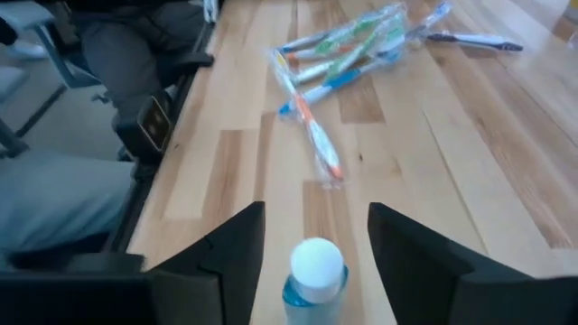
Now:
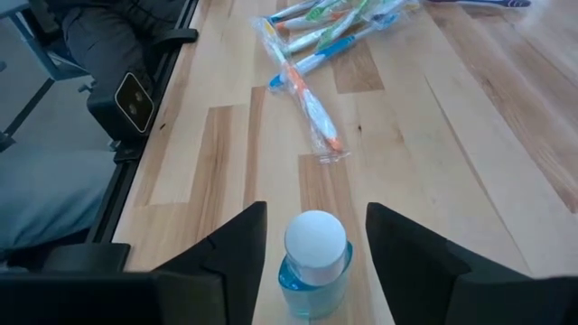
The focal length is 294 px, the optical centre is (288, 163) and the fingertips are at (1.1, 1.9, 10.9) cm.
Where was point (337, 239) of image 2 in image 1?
[335, 261]
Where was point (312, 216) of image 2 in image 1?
[313, 242]
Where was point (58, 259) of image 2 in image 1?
[72, 267]
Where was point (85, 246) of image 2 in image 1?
[101, 255]
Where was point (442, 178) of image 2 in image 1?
[435, 209]
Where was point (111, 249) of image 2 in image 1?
[126, 260]
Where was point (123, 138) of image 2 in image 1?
[141, 155]
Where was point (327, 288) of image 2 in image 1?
[325, 305]
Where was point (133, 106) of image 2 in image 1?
[152, 126]
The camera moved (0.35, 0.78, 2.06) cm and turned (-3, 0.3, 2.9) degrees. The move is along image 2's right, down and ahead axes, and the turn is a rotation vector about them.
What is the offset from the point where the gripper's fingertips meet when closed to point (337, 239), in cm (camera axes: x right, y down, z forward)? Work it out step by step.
In image 1: (335, 261)
Lens distortion: small
With the camera's turn undone = (335, 261) rotated by (3, -0.3, -2.9) degrees = (337, 242)
Shift in y = 242 - 239 = 3 px, too small to triangulate
Estimated depth ~ 10.6 cm
Right of the camera = (x - centre x) * depth / focal length = (337 - 288) * 10.6 / 294 = 1.8 cm
Down from the camera = (y - centre y) * depth / focal length = (239 - 163) * 10.6 / 294 = 2.7 cm
Offset = (right, down, depth) - fingertips = (1.8, 2.7, 10.6) - (1.1, 1.9, 10.9) = (0.7, 0.8, -0.3) cm
If I closed now, would that point be between the fingertips? yes
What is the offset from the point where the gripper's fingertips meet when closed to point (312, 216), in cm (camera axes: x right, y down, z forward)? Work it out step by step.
In image 1: (313, 242)
Lens distortion: small
With the camera's turn undone = (313, 242) rotated by (3, -0.3, -2.9) degrees = (315, 224)
Shift in y = 224 - 216 = 8 px, too small to triangulate
Estimated depth ~ 11.1 cm
Right of the camera = (x - centre x) * depth / focal length = (312 - 288) * 11.1 / 294 = 0.9 cm
Down from the camera = (y - centre y) * depth / focal length = (216 - 163) * 11.1 / 294 = 2.0 cm
Offset = (right, down, depth) - fingertips = (0.9, 2.0, 11.1) - (1.1, 1.9, 10.9) = (-0.2, 0.1, 0.2) cm
If I closed now, would that point be between the fingertips? yes
